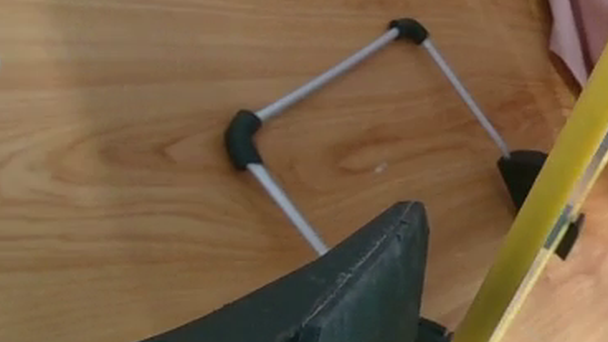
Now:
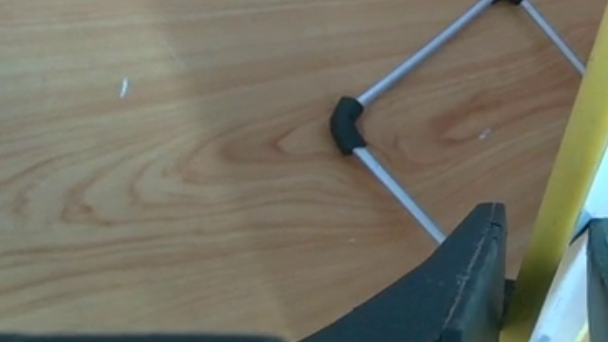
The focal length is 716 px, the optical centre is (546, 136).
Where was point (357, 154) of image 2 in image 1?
[252, 170]
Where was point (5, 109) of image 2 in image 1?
out of view
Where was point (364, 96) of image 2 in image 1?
[263, 112]
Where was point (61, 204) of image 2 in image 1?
out of view
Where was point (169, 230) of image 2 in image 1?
[30, 231]
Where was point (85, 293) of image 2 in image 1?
out of view
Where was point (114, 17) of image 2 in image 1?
out of view
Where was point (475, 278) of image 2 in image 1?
on the gripper
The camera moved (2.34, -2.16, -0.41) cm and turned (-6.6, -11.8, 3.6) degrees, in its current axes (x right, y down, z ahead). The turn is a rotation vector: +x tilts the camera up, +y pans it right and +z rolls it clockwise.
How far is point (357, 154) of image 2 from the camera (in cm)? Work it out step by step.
Same point in image 1: (252, 170)
Lens distortion: small
Without the rotation = (252, 170) rotated by (6.6, 11.8, -3.6) degrees = (413, 100)
Parallax in x = 413 - 357 = 56 px
Pixels from centre = 413 - 546 = -133 px
Depth = (focal length * move right - pixels from centre * move ahead) / parallax = (716 * 2.34 - (-133) * (-0.41)) / 56 = (1675.44 - 54.53) / 56 = 1620.91 / 56 = 28.9 cm
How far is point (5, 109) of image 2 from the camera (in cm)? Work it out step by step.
Same point in image 1: out of view, so can't triangulate
Depth by eye ≈ 22.0 cm
